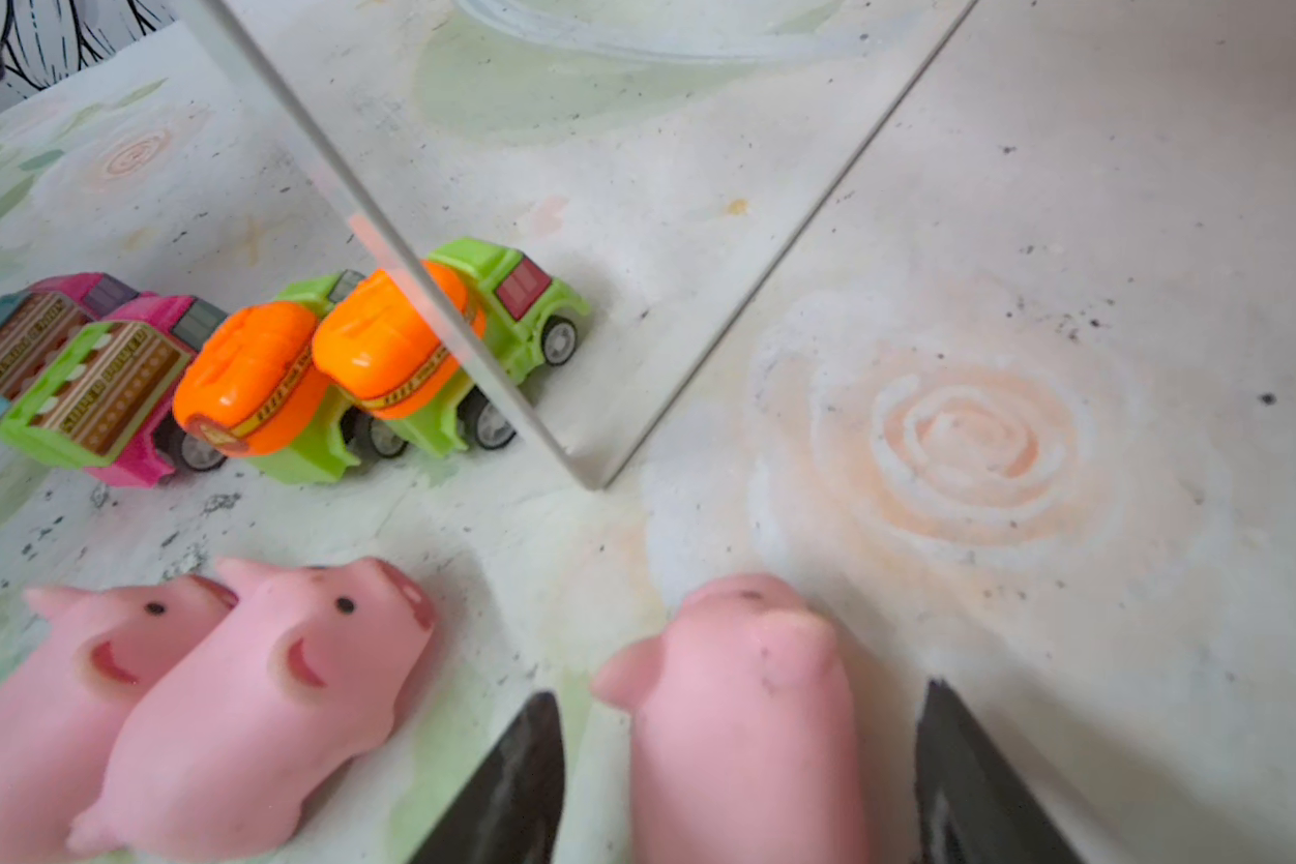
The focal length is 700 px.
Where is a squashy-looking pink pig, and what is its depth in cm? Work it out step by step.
Position in the image: (277, 698)
Edges: (170, 673), (337, 767)
Apparent size = √((337 - 170)² + (767 - 673)²) = 192 px
Actual size ≈ 3.0 cm
Distance = focal length × actual size / apparent size = 700 × 3.0 / 192 = 10.9 cm
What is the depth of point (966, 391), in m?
0.134
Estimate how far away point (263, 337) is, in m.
0.141
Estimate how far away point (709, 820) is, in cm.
8.1
